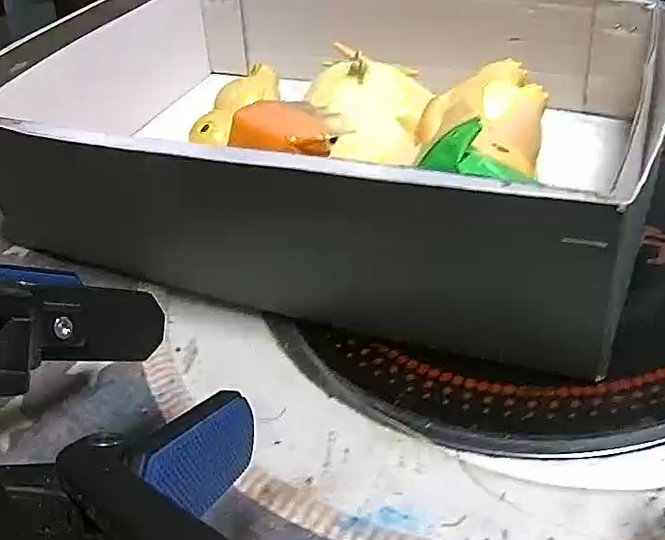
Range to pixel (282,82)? 16.0 inches
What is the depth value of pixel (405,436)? 8.0 inches
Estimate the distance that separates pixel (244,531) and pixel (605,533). 3.8 inches
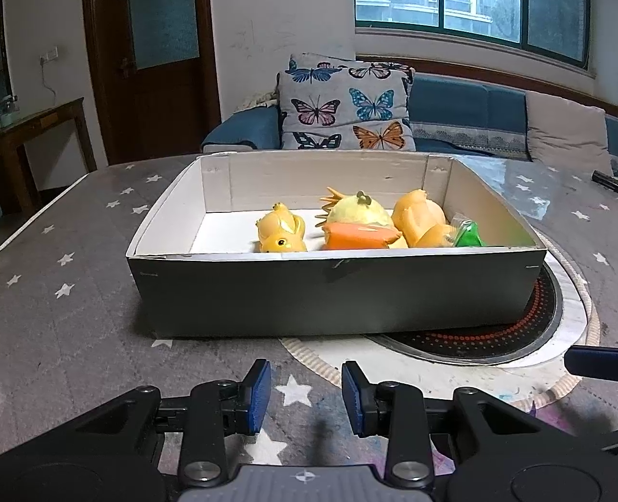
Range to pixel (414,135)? 68.8 inches
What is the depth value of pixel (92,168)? 83.3 inches
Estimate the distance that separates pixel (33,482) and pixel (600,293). 15.5 inches
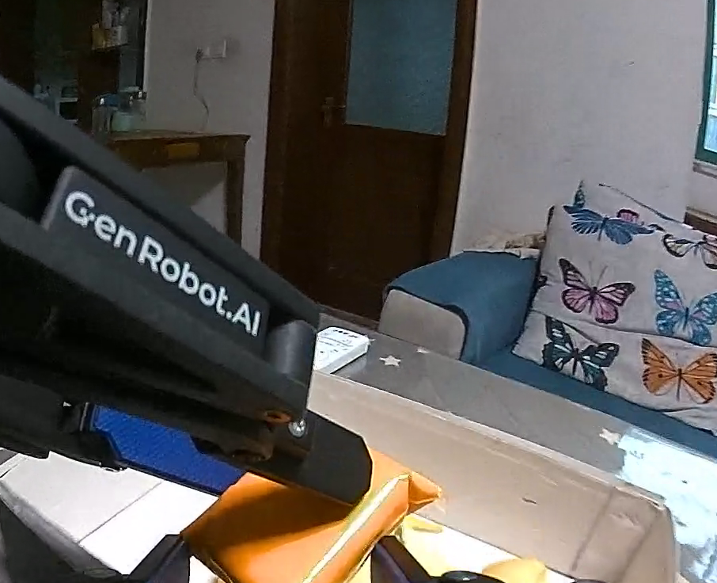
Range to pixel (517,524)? 11.8 inches
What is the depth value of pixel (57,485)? 9.4 inches
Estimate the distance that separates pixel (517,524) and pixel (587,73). 71.3 inches
